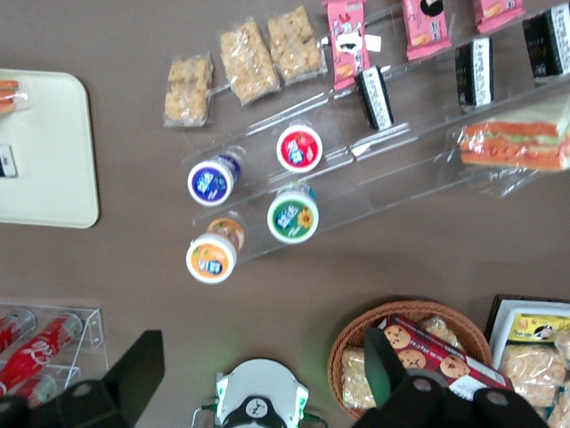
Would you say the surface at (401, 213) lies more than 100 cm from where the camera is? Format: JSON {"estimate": false}
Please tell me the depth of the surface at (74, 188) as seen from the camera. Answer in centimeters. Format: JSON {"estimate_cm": 61.5}
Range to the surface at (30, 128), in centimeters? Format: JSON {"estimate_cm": 59.0}
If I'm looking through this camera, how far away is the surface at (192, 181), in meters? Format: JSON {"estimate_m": 0.428}
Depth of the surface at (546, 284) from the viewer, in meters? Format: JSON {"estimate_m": 0.622}
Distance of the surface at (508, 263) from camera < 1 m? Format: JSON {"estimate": true}
